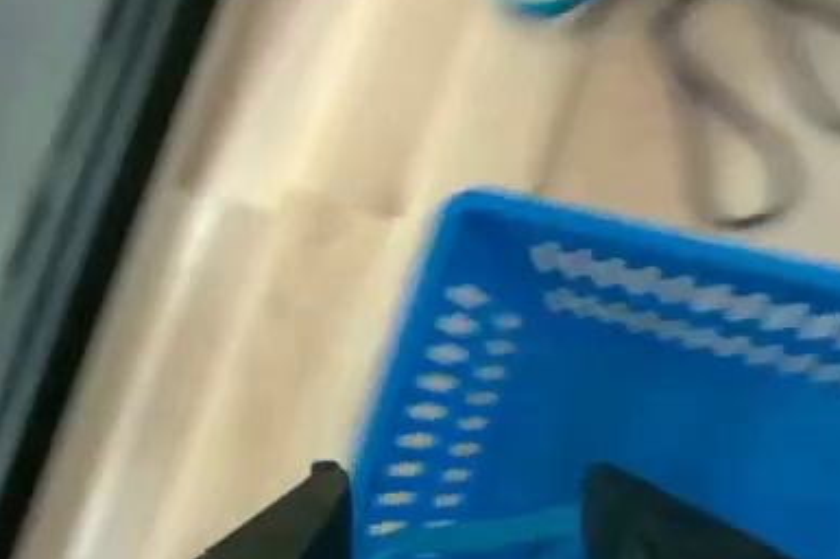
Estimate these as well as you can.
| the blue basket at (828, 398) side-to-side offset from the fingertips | Right 88 mm |
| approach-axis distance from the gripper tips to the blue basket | 55 mm |
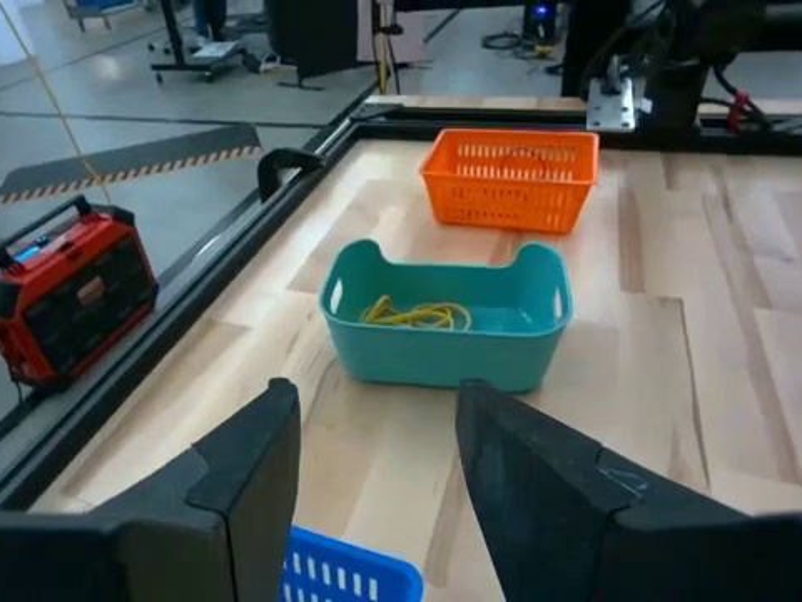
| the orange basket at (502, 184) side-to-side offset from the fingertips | Right 140 mm |
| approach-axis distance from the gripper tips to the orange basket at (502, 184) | 389 mm |
